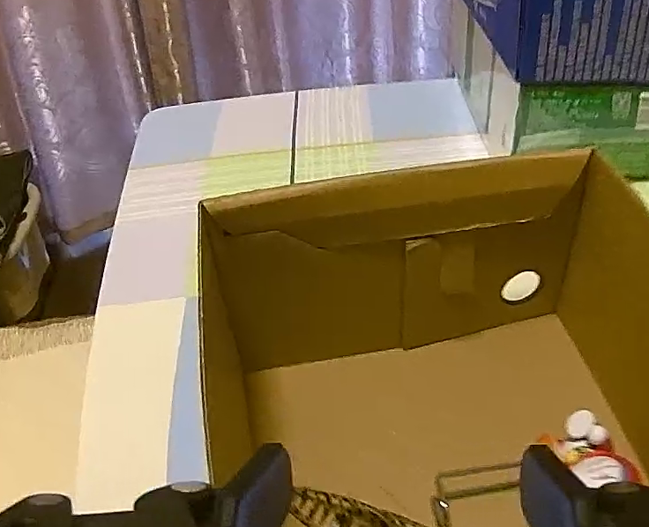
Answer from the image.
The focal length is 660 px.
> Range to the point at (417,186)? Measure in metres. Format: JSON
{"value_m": 0.326}
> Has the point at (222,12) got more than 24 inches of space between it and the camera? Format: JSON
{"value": true}
